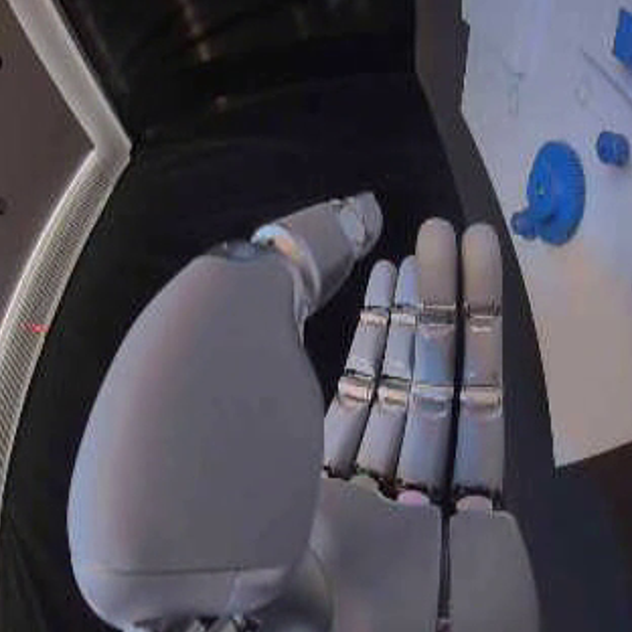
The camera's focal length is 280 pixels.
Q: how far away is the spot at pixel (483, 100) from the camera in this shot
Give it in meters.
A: 0.269 m
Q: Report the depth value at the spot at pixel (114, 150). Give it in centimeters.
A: 125.4 cm
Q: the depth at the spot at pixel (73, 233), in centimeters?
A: 105.3 cm
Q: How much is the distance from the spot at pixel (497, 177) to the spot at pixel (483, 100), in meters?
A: 0.084 m
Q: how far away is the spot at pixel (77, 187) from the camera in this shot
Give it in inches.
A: 42.3 in
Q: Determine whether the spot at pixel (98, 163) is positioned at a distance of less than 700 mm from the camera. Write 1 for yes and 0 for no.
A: 0
